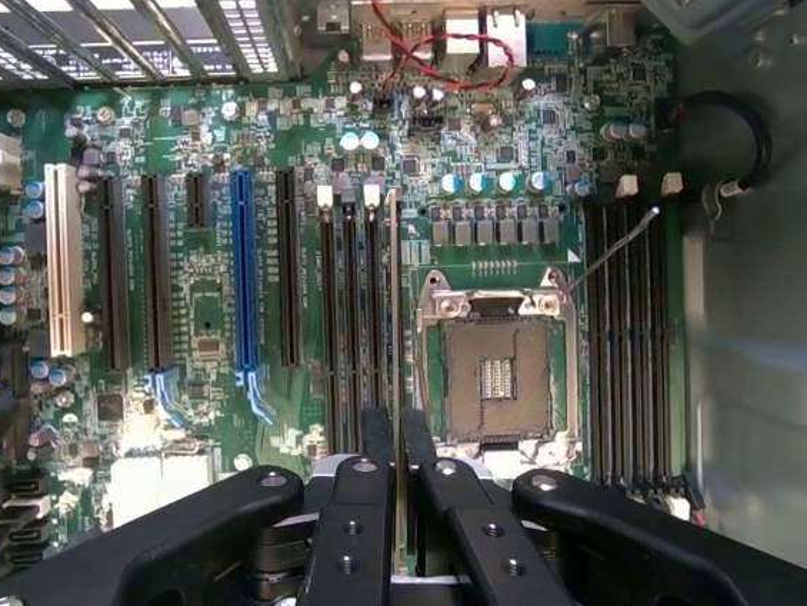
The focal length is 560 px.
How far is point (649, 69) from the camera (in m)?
0.268
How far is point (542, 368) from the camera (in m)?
0.266
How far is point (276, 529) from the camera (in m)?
0.097
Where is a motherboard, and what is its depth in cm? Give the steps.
Position in the image: (253, 263)
Endpoints: (2, 310), (679, 251)
Size in the image = sqrt((679 - 2)^2 + (310 - 251)^2) = 680 px
Real size ≈ 31.8 cm
Depth = focal length * real size / size in the image = 560 * 31.8 / 680 = 26.2 cm
